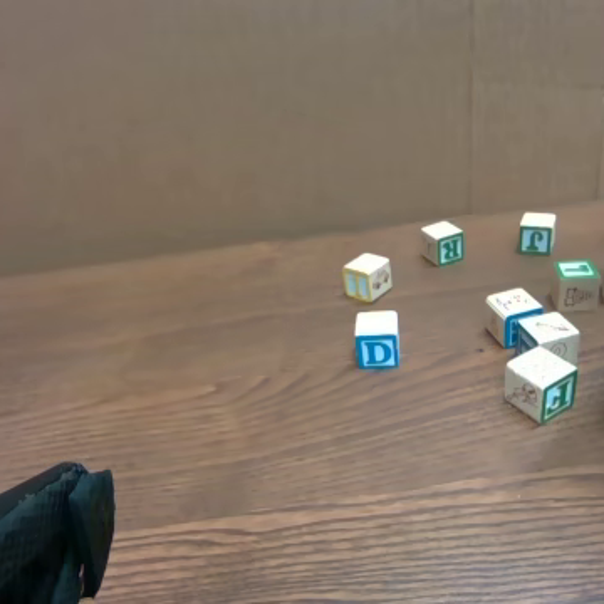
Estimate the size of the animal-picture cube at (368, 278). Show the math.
True span ≈ 4.1 cm
Edge pixels: (368, 254), (368, 301)
Span in the image = 301 - 254 = 47 px
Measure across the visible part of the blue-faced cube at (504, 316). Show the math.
True span ≈ 3.8 cm
Edge pixels: (491, 333), (524, 292)
Span in the image = √((524 - 491)² + (333 - 292)²) = 53 px
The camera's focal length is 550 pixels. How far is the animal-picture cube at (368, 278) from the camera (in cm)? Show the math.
Distance from the camera = focal length · true span / span in the image = 550 · 4.1 / 47 = 48.0 cm
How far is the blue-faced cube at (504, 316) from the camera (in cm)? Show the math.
Distance from the camera = focal length · true span / span in the image = 550 · 3.8 / 53 = 39.4 cm
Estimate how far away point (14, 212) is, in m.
0.62
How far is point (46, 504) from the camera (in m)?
0.08
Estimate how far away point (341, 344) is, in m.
0.42
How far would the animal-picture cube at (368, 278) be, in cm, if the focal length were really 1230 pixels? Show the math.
Distance from the camera = focal length · true span / span in the image = 1230 · 4.1 / 47 = 107.3 cm
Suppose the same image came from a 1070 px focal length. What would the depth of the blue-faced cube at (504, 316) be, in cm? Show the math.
Distance from the camera = focal length · true span / span in the image = 1070 · 3.8 / 53 = 76.7 cm
